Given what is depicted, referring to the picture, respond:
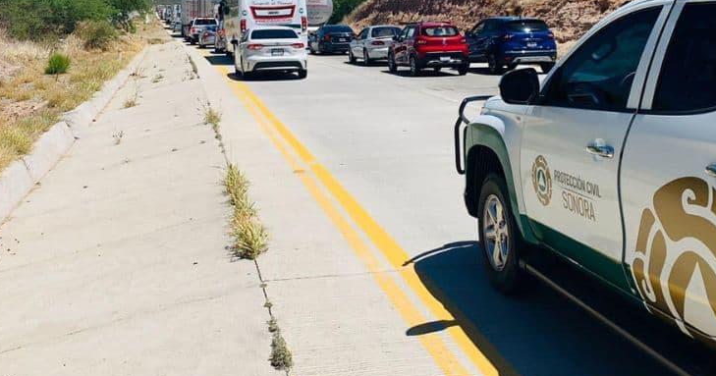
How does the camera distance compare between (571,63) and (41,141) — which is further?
(41,141)

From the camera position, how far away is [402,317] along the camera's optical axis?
6050mm

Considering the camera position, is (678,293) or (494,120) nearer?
(678,293)

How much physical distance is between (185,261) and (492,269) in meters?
2.78

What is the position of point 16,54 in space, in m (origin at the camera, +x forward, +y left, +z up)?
(28.89, 10.61, 4.17)

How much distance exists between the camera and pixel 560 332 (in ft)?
18.4

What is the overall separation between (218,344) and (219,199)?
428cm

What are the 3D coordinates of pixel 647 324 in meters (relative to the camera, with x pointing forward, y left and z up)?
(4.39, -1.40, -0.66)

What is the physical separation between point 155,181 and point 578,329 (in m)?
7.21

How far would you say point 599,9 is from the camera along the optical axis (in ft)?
137

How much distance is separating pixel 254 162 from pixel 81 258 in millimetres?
4106

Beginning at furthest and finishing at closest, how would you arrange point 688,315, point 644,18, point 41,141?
1. point 41,141
2. point 644,18
3. point 688,315

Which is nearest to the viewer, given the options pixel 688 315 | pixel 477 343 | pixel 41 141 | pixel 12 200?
pixel 688 315

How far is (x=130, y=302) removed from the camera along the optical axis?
6.95 metres

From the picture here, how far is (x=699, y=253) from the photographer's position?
361 cm

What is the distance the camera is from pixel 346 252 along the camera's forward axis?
7696mm

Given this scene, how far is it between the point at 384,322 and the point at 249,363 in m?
0.99

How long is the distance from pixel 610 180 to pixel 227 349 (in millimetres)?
2612

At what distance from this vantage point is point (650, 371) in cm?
501

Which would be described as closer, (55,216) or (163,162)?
(55,216)

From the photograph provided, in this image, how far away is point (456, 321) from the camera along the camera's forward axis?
19.4 ft

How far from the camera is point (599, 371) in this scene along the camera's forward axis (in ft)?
16.5

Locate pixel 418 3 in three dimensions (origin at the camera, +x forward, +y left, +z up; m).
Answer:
(67.96, -4.56, 13.83)
